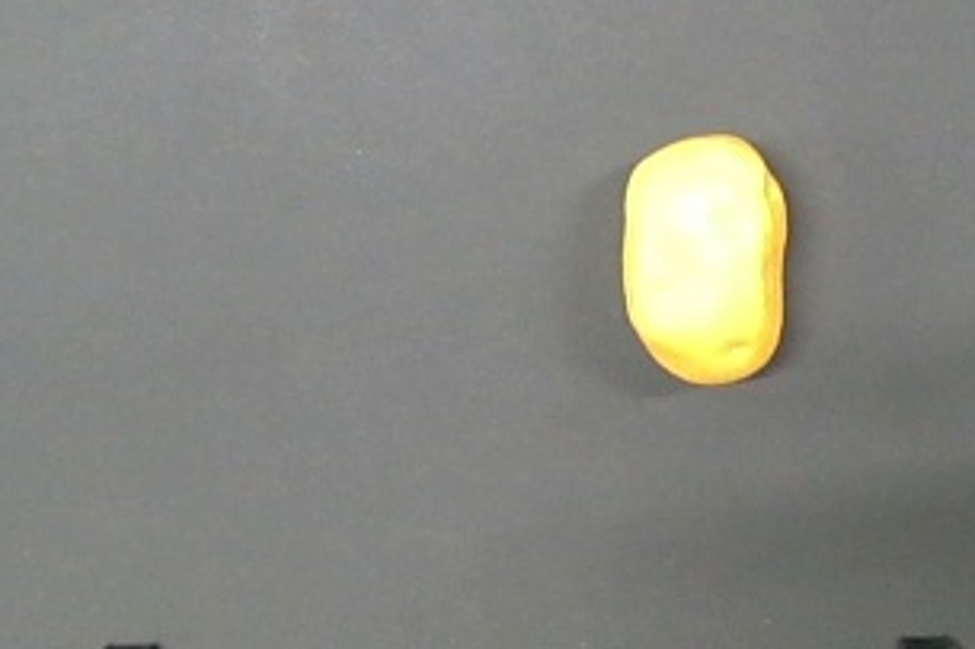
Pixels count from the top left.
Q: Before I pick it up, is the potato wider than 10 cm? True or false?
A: False
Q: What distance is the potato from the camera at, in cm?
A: 45.2 cm
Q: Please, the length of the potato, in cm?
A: 9.3 cm
